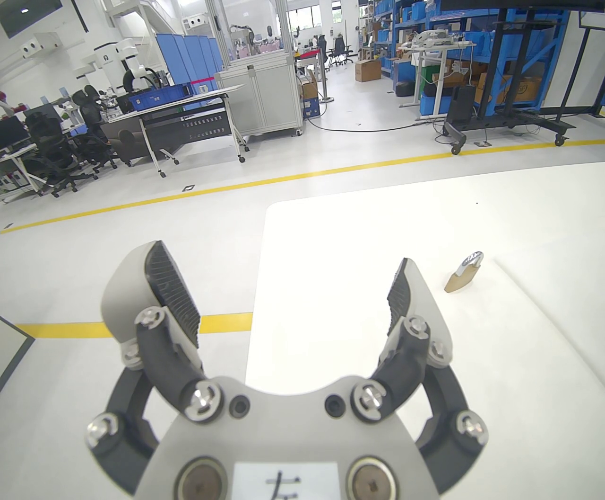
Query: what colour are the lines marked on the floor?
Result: yellow
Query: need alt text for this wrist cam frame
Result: A two-fingered gripper reaches over a white table with a small padlock on it, in a robotics workshop.
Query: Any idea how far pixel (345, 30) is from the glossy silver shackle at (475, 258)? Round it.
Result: 7.7 meters
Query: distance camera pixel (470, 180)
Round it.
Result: 0.5 meters
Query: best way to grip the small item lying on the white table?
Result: pinch it across its body
